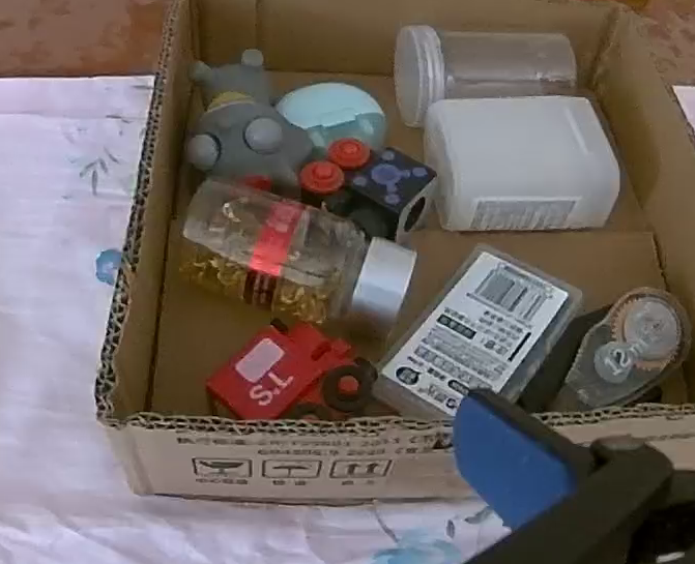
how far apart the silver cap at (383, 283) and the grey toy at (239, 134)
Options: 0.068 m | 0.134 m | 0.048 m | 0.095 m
0.095 m
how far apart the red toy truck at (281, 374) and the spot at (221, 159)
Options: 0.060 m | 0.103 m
0.103 m
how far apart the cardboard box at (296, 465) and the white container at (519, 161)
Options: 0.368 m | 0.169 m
0.169 m
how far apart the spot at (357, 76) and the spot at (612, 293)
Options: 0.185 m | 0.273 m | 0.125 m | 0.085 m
0.185 m
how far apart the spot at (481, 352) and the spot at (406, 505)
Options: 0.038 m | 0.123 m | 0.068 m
0.068 m
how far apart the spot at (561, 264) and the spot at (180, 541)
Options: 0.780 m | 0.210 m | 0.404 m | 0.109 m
0.210 m
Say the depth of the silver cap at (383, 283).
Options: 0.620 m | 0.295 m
0.295 m
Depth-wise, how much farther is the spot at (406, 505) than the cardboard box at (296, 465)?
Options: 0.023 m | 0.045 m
0.045 m
